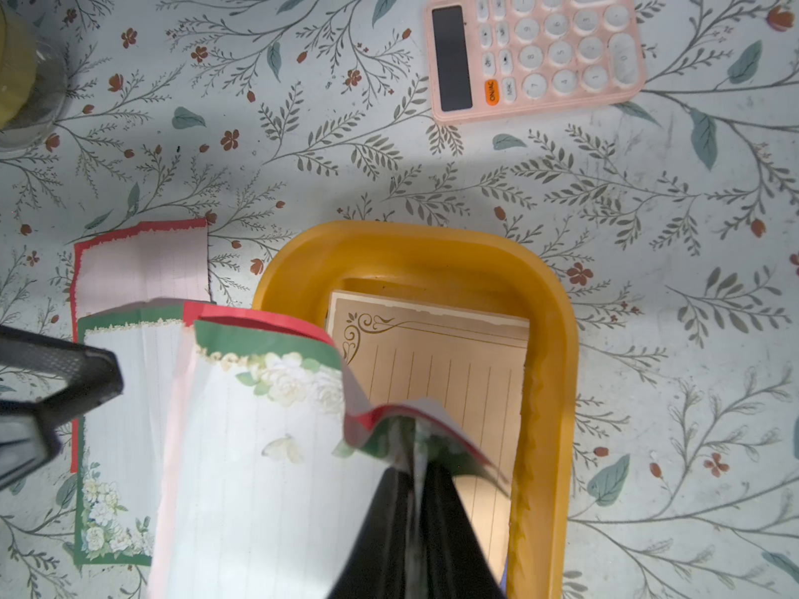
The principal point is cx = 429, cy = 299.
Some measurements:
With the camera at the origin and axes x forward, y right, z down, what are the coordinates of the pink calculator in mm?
228, 67, -151
